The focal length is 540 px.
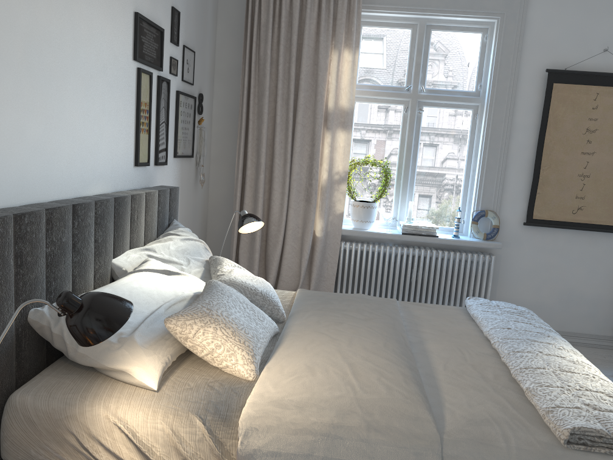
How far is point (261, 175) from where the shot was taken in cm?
393

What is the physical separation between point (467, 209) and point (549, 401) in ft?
8.74

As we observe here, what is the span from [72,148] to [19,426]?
113 centimetres

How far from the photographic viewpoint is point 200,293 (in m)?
2.12

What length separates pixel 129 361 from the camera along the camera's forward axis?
1.69m

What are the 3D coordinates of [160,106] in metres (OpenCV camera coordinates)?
(-0.83, -0.70, 3.09)

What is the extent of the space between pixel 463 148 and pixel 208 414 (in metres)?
3.23

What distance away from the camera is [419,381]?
180 centimetres

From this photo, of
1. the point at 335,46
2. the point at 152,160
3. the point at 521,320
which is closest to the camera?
the point at 521,320

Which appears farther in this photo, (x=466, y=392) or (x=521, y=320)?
(x=521, y=320)

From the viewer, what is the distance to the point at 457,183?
4.22 metres

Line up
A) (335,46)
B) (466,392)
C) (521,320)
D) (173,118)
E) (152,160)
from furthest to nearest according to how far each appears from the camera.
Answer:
1. (335,46)
2. (173,118)
3. (152,160)
4. (521,320)
5. (466,392)

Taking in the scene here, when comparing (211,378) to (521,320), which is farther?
(521,320)

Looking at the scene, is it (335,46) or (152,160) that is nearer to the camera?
(152,160)

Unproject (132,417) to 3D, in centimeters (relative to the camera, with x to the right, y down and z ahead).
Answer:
(-50, 54, 155)

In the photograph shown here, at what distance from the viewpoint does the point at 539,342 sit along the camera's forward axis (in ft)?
7.16

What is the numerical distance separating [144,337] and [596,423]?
1.41 metres

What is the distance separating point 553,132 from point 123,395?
11.5ft

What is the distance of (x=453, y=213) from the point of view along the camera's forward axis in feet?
14.0

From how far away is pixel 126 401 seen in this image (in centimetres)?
160

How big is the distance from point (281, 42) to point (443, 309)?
7.27 ft

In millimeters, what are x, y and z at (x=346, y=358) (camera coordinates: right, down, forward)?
(139, 448, 1880)

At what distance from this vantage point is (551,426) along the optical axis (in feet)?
5.13
